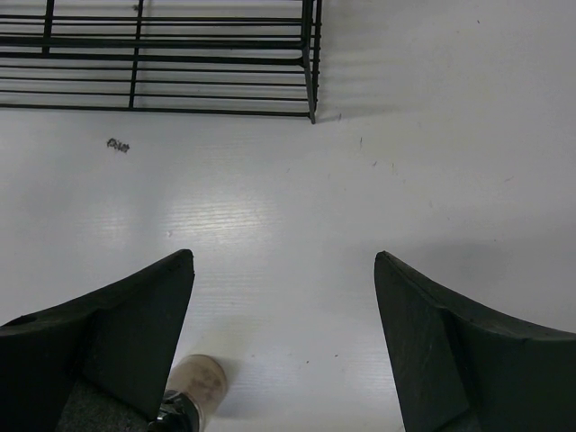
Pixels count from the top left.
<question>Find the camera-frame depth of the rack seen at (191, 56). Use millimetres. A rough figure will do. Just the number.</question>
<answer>411</answer>
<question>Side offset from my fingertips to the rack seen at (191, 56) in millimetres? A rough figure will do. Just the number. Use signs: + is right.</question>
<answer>-119</answer>
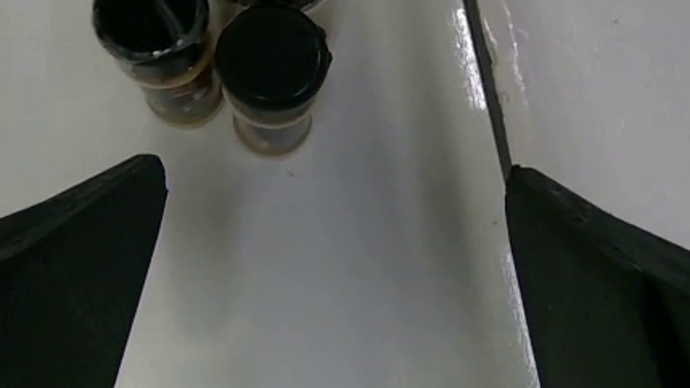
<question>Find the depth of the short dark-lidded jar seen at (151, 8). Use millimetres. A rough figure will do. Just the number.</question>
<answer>223</answer>
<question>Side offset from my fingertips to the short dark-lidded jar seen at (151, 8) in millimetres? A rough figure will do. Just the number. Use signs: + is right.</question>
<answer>-67</answer>
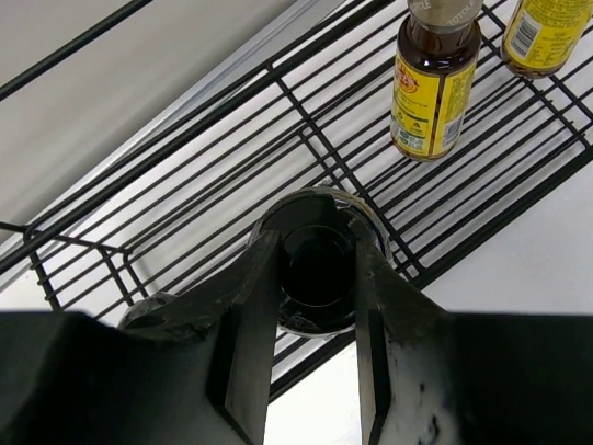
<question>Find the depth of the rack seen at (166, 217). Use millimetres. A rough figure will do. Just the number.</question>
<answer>443</answer>
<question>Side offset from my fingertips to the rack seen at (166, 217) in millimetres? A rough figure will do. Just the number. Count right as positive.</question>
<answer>-171</answer>
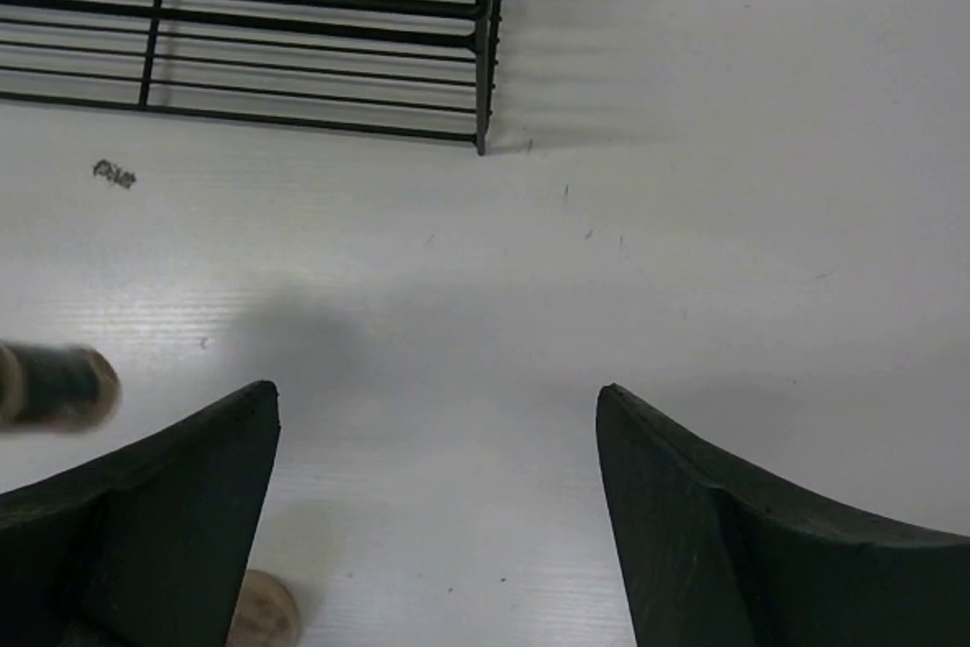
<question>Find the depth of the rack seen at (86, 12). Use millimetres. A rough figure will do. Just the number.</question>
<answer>403</answer>
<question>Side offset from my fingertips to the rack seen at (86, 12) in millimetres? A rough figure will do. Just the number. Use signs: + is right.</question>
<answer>-233</answer>
